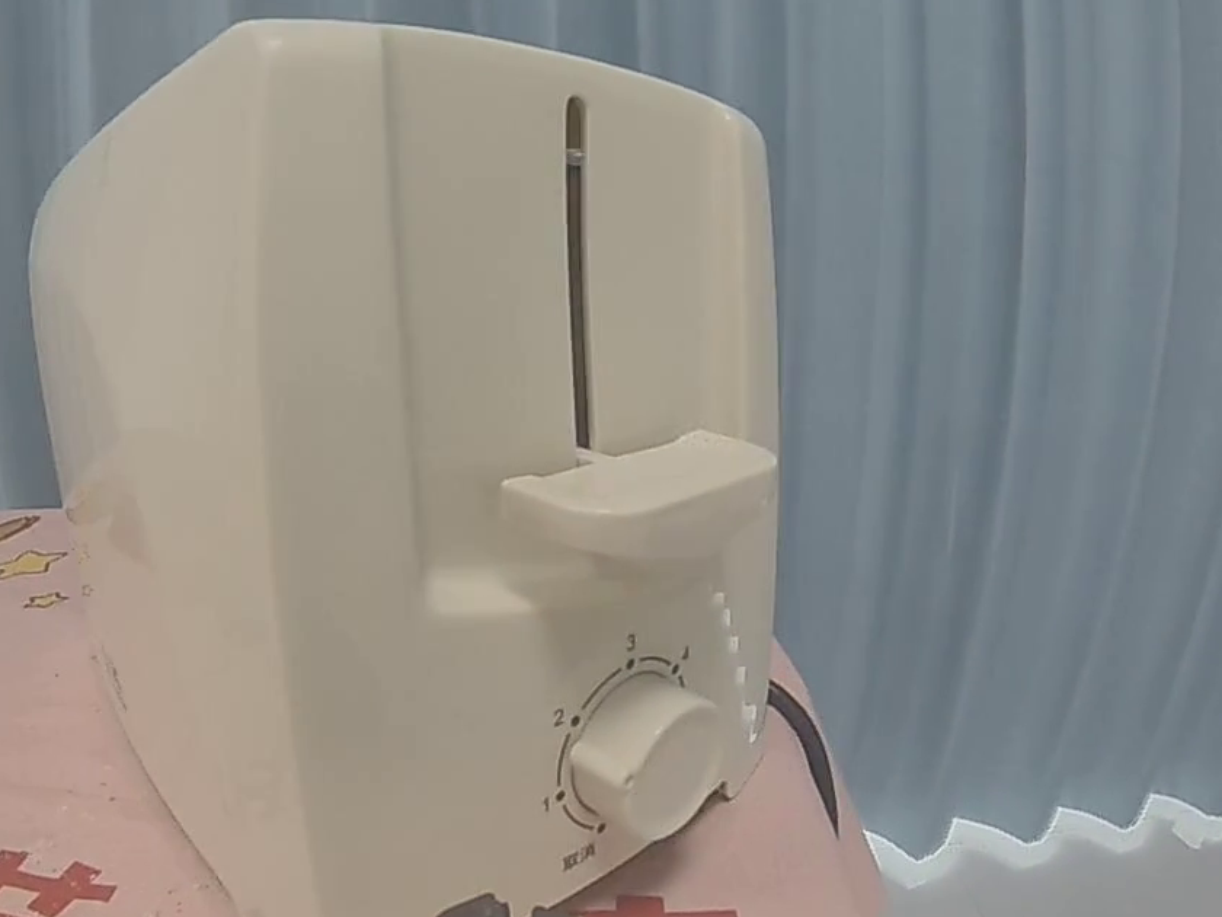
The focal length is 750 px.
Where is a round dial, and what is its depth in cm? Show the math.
Position in the image: (637, 750)
Endpoints: (606, 825), (692, 690)
Size in the image = sqrt((692 - 606)^2 + (825 - 690)^2) = 160 px
Real size ≈ 2.7 cm
Distance from the camera = focal length * real size / size in the image = 750 * 2.7 / 160 = 12.7 cm
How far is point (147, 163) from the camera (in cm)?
10.0
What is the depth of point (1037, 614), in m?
0.934
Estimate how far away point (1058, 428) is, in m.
0.853
